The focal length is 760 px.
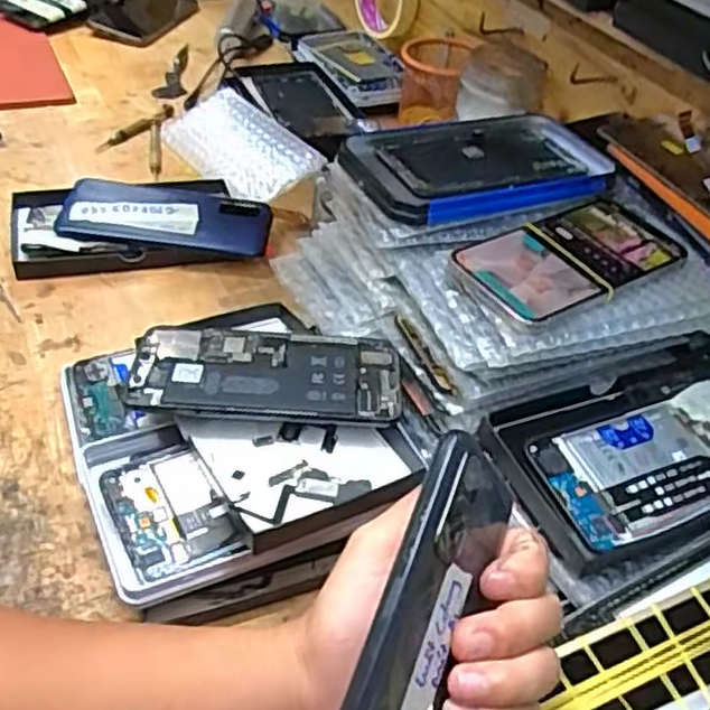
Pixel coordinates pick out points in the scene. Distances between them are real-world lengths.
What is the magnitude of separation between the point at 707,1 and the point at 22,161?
56.4cm

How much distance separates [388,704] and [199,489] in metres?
0.181

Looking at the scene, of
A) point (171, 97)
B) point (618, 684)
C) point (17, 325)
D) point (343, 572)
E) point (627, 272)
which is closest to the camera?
point (343, 572)

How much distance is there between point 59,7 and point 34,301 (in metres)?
0.525

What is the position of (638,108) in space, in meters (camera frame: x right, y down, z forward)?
(0.225, -0.196, 0.602)

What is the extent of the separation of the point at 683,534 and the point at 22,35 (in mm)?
879

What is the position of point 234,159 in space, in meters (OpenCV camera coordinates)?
(-0.110, -0.179, 0.696)

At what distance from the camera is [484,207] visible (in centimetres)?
45.8

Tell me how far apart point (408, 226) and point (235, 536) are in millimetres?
202

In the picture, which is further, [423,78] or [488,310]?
[423,78]

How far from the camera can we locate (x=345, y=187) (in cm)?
50.0

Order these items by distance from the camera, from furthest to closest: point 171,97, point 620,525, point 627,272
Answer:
point 171,97 > point 627,272 > point 620,525

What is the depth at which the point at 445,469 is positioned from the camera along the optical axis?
278 millimetres

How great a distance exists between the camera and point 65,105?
770mm

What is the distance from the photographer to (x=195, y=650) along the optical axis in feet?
0.971

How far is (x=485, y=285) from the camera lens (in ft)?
1.364

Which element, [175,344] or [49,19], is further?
[49,19]

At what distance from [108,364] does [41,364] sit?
0.215 ft

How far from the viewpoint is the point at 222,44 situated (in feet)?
2.862

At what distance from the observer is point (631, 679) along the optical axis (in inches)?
13.39

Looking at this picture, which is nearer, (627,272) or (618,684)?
(618,684)

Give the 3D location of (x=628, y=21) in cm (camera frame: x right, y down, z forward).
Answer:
(18.9, -23.0, 52.3)

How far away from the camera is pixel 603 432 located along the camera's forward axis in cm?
43.0
